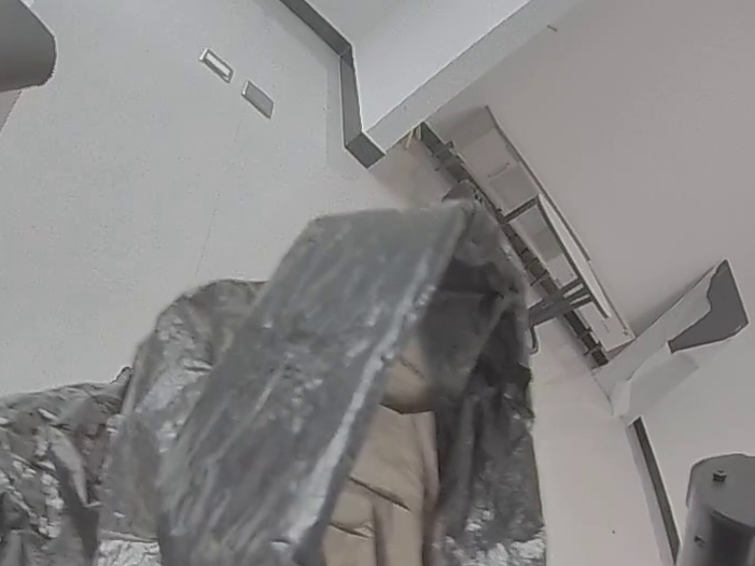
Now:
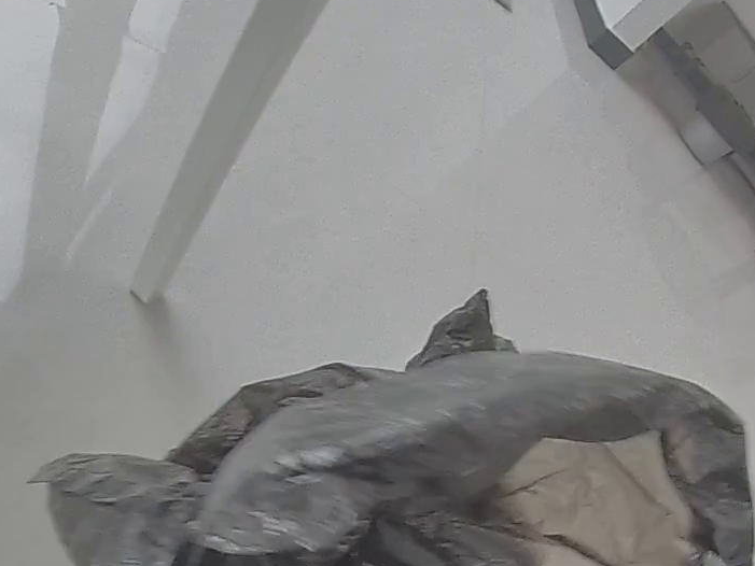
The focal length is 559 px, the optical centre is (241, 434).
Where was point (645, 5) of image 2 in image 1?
[400, 110]
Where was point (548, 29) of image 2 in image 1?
[312, 131]
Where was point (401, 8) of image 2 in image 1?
[161, 115]
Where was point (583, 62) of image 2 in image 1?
[339, 161]
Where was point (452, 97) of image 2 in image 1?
[191, 197]
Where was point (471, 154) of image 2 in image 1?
[197, 248]
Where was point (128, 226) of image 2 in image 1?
out of view
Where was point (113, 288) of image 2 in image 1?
out of view
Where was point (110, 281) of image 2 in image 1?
out of view
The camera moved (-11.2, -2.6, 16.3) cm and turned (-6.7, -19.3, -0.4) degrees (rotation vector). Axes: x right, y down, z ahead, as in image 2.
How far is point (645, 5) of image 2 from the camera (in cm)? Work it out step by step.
In image 1: (400, 110)
Lens distortion: too large to triangulate
Depth by eye: about 120.8 cm
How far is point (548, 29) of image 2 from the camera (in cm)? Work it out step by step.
In image 1: (312, 131)
Lens distortion: too large to triangulate
Depth by eye: about 127.1 cm
